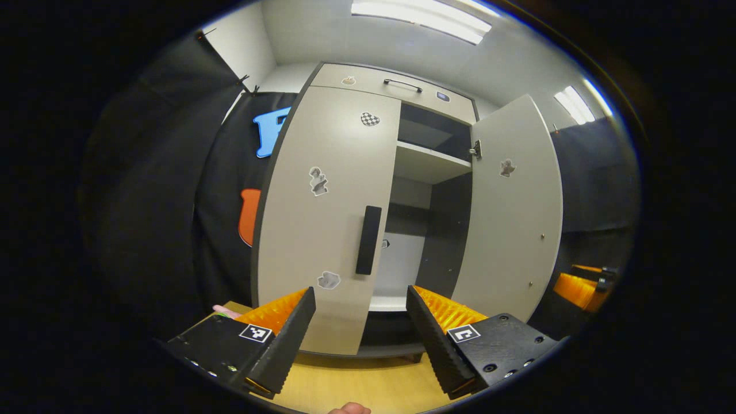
**Question:** Camera distance of the point at [411, 291]? In cm, please. A rough figure will do.
**Answer:** 13 cm

**Question:** How much more distant from the viewpoint is the point at [450, 135] than the point at [410, 95]? In cm, please. A rough figure will do.
**Answer:** 12 cm

**Question:** Estimate, in the real 3D scene, the distance from the point at [423, 155] to the point at [482, 161]. In cm, please. A rough figure will do.
**Answer:** 16 cm

**Question:** Estimate the camera's range to the point at [292, 314]. In cm, please. A rough figure will do.
**Answer:** 9 cm

